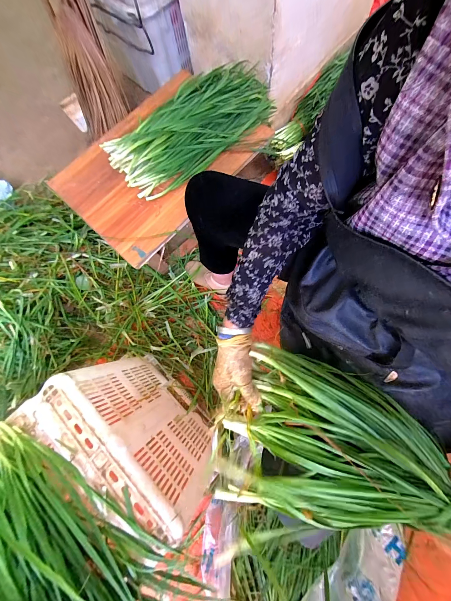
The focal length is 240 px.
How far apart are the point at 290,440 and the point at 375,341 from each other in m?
0.19

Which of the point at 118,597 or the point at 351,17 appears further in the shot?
the point at 351,17

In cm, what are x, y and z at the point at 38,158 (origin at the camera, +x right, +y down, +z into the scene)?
(-78.8, -61.2, 103.7)

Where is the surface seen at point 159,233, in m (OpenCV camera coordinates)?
(-0.164, -0.176, 0.610)

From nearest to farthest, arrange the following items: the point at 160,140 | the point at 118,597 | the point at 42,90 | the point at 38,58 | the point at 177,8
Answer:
the point at 118,597
the point at 160,140
the point at 177,8
the point at 38,58
the point at 42,90

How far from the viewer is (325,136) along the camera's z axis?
227 millimetres

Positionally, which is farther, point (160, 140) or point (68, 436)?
point (160, 140)

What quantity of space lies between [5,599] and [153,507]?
19.1 cm

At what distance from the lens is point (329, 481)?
32.1 cm

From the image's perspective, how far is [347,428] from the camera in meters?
0.34

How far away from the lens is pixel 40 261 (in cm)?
79.4

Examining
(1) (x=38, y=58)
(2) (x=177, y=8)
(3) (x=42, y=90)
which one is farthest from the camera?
(3) (x=42, y=90)

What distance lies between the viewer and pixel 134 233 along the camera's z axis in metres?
0.62

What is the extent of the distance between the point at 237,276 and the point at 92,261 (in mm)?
677

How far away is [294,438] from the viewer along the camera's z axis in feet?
1.15

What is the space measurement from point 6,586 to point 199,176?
2.240 ft

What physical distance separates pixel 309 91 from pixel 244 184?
0.68 metres

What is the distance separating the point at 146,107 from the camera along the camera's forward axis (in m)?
0.66

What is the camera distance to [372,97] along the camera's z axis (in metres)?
0.17

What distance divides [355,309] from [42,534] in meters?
0.58

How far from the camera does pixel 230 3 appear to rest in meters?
0.53

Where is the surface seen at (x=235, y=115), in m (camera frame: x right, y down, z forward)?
(0.033, -0.495, 0.605)

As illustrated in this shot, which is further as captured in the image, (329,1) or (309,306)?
(329,1)
